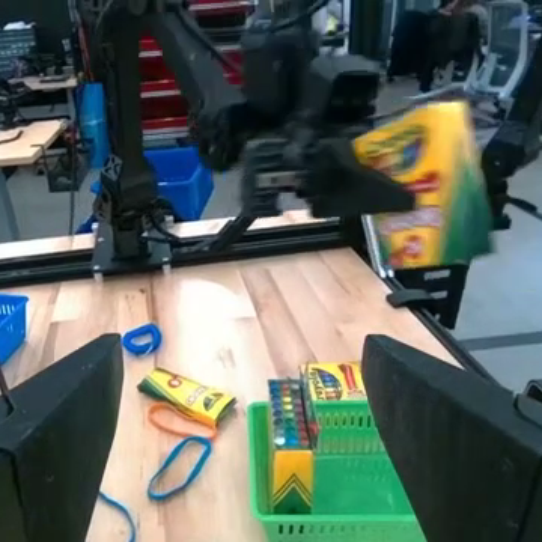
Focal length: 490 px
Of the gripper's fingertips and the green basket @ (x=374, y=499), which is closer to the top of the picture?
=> The gripper's fingertips
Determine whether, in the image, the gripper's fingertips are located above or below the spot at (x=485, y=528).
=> Above
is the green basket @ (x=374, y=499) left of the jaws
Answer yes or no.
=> No
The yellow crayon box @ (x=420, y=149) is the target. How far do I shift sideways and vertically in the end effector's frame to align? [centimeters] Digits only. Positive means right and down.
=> 12.3, -2.6
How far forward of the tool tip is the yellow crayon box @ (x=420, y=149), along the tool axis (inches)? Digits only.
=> 8.3
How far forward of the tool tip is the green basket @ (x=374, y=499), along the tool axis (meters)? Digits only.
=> 0.213
